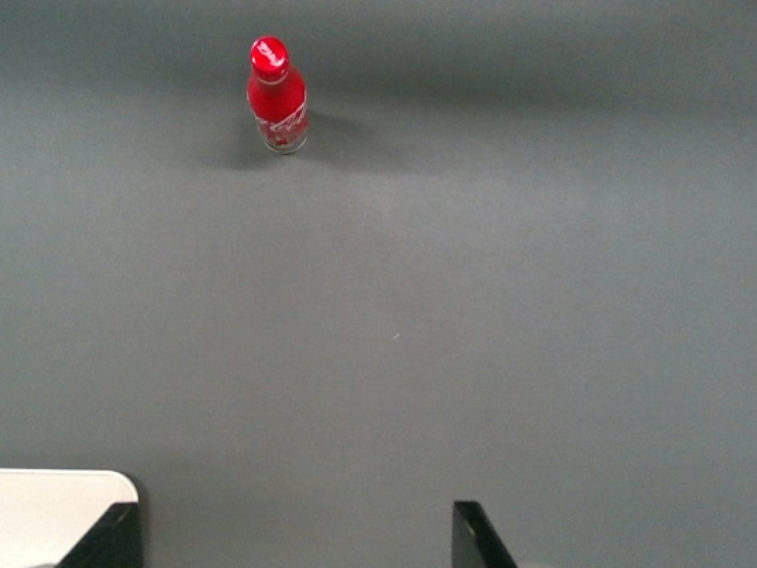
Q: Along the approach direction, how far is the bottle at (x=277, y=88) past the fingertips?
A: 11.9 in
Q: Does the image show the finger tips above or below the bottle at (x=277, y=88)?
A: below
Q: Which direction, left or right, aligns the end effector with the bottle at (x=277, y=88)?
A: left
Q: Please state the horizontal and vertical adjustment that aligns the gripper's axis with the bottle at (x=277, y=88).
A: 1.2 in left, 8.4 in up
